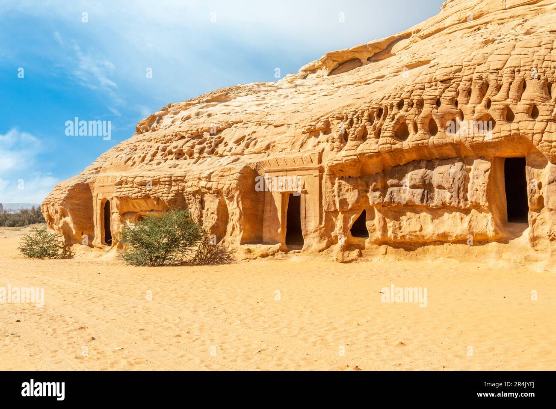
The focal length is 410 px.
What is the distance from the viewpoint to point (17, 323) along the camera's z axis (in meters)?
7.60

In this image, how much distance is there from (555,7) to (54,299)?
18408 millimetres

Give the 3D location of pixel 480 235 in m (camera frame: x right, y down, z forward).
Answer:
(5.67, 0.86, 11.44)

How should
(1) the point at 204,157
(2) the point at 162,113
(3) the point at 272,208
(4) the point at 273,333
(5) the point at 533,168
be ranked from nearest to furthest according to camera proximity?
(4) the point at 273,333 → (5) the point at 533,168 → (3) the point at 272,208 → (1) the point at 204,157 → (2) the point at 162,113

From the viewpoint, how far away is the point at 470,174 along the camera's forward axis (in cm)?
1162

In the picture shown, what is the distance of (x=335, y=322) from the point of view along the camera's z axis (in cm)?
743

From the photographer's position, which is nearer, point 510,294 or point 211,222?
point 510,294

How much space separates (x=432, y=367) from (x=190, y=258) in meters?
12.5

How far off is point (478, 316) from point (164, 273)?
978 cm

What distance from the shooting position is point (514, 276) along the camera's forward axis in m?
10.1

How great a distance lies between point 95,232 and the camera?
20500 mm

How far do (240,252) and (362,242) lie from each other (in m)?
4.48

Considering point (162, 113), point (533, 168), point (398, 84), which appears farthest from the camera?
point (162, 113)

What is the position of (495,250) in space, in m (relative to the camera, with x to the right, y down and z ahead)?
(5.99, 1.28, 11.27)

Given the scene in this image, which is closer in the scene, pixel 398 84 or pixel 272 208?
pixel 398 84

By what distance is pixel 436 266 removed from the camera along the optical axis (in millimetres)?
11852

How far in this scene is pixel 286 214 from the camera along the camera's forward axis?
17203mm

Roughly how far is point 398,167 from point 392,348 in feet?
26.9

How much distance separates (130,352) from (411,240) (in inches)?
371

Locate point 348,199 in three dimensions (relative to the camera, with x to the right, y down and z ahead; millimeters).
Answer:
(2386, -167, 13859)

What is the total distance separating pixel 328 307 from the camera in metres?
8.55

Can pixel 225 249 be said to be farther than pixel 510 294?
Yes

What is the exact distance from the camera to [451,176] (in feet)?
38.9
